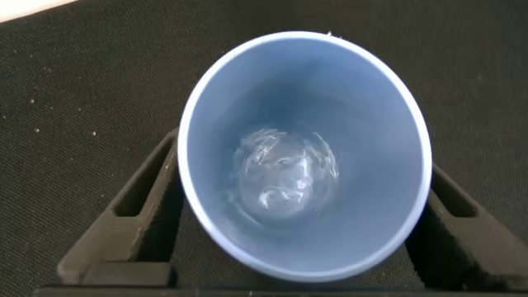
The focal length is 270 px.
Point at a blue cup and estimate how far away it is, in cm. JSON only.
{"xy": [305, 162], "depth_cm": 13.5}
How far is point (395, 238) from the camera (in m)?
0.07
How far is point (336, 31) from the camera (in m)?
0.20
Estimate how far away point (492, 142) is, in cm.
18.3
